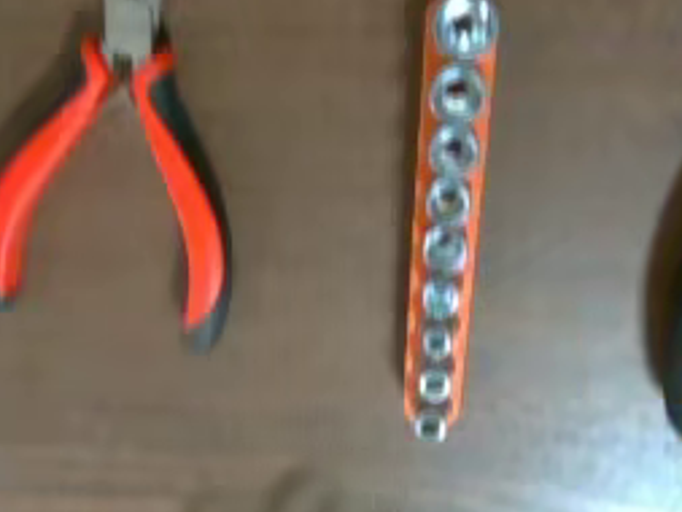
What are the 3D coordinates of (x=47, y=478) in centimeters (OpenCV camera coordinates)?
(-9.0, 6.8, 28.1)

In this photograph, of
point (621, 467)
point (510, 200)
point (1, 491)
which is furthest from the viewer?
point (1, 491)

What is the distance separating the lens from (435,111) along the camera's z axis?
0.694ft

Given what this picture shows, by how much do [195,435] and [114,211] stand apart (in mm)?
73

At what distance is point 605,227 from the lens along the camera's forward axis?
0.781 ft

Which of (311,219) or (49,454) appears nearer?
(311,219)

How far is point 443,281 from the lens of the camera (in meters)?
0.226

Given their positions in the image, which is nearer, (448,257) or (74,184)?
(448,257)

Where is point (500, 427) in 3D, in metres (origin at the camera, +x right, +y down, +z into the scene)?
(0.048, 0.050, 0.262)

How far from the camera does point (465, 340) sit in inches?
9.43

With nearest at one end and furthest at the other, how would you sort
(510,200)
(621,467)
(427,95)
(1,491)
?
(427,95) < (510,200) < (621,467) < (1,491)

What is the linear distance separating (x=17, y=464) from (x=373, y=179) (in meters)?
0.143

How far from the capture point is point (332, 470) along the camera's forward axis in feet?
0.890

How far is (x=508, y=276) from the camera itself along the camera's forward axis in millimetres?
245

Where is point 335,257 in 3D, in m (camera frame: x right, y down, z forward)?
(-0.001, 0.000, 0.248)

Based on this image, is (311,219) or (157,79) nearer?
(157,79)

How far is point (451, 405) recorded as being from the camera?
0.247 meters

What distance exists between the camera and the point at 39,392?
0.888 feet

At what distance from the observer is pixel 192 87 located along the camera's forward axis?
0.235 metres

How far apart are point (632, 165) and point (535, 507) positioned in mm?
110

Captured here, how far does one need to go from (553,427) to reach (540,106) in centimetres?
9.6

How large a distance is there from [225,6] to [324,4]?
0.026m
